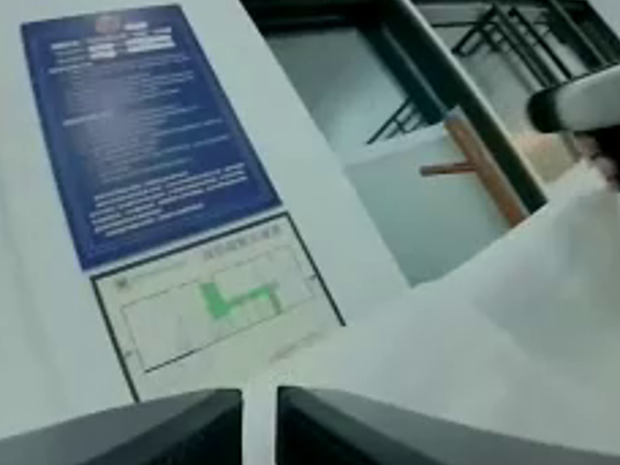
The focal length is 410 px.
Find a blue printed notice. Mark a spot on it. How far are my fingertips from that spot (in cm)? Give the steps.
Where the fingertips would meet: at (293, 376), depth ≈ 11.0 cm
Blue printed notice: at (156, 164), depth ≈ 58.8 cm
Forward = object depth - fingertip depth = 58.8 - 11.0 = 47.8 cm
Right of the fingertips ≈ -16.7 cm
Down from the fingertips ≈ -8.7 cm
Distance = sqrt(forward^2 + right^2 + down^2) = sqrt(47.8^2 + (-16.7)^2 + (-8.7)^2) = 51.4 cm
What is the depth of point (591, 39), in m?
2.825
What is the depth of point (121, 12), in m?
0.709
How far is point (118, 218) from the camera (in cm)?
53.5
